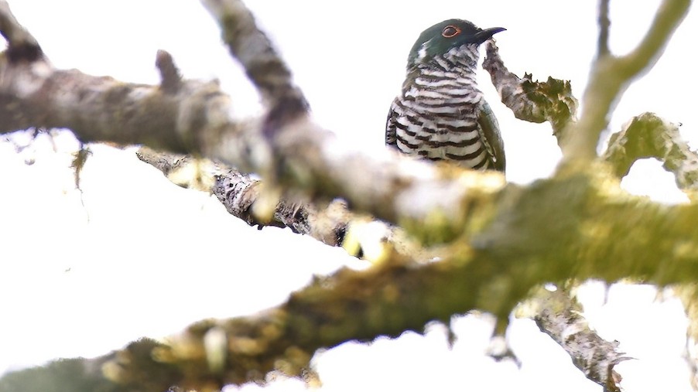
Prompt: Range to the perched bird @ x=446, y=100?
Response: Around 531 mm

